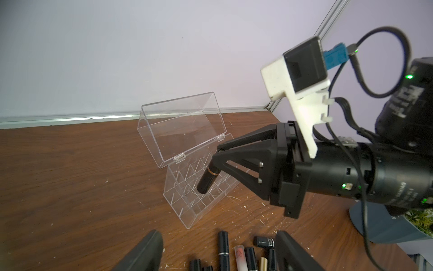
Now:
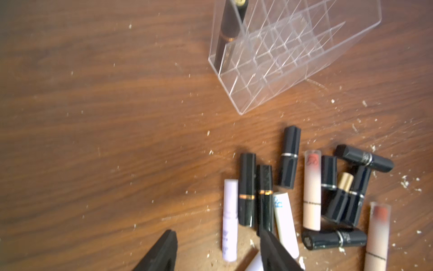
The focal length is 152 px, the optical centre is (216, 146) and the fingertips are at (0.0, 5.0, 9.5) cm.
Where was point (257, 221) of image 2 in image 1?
out of view
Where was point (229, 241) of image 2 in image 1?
out of view
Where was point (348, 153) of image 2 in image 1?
[259, 243]
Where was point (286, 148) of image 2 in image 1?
[220, 249]
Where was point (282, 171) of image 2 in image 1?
[220, 268]
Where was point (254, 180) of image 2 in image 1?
out of view
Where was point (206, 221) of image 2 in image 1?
out of view
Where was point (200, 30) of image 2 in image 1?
[156, 176]
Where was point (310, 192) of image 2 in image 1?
out of view
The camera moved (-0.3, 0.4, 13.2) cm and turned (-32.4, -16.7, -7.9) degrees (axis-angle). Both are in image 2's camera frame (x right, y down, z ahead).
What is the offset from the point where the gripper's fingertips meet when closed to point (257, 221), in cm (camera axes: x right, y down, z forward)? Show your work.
Match in image 1: out of view, so can't triangulate
Depth by eye ≈ 18.2 cm
Right of the camera ≈ 4.9 cm
Down from the camera ≈ 8.2 cm
From the fingertips = (right, down, depth) - fingertips = (4.9, 8.2, 18.2) - (0.0, 5.0, 9.5) = (4.9, 3.2, 8.7) cm
Between the fingers? no
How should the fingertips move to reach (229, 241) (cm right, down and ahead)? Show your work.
Match in image 1: out of view, so can't triangulate
Depth by eye ≈ 17.0 cm
Right of the camera ≈ 1.4 cm
Down from the camera ≈ 9.7 cm
From the fingertips = (right, down, depth) - fingertips = (1.4, 9.7, 17.0) - (0.0, 5.0, 9.5) = (1.4, 4.7, 7.5) cm
Between the fingers? no
